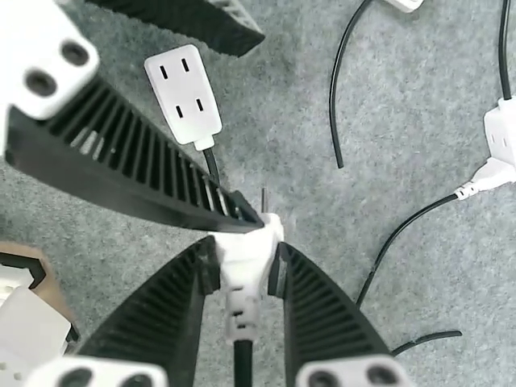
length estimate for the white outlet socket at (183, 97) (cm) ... 5.6
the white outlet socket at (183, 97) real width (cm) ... 3.0
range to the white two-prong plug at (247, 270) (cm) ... 11.7
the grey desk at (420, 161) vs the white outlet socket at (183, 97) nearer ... white outlet socket
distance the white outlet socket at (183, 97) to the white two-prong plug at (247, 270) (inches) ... 4.7
